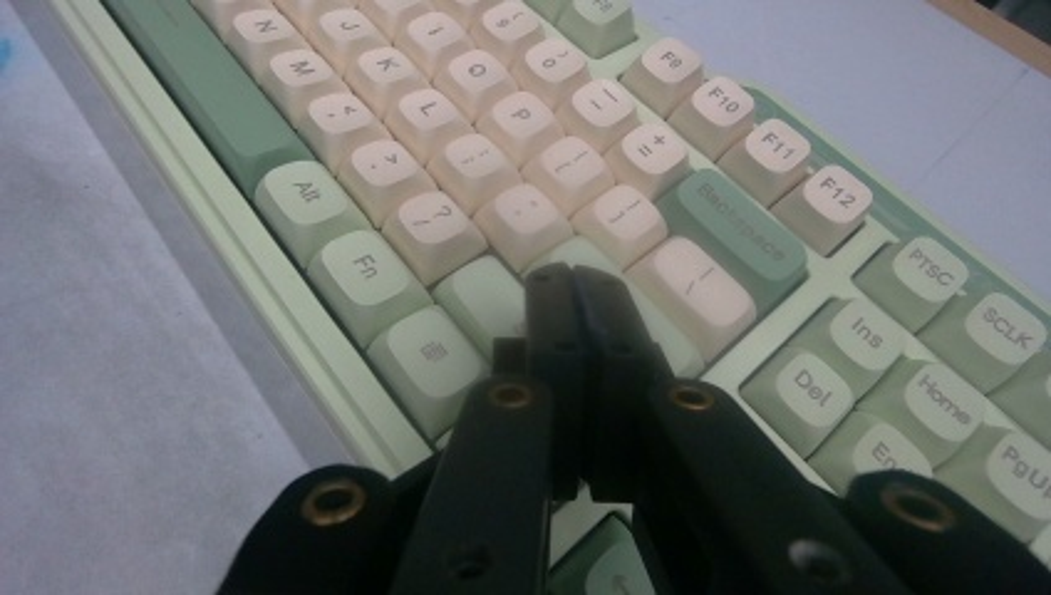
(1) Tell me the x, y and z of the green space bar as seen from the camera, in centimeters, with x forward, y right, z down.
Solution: (12.1, -6.1, -3.7)
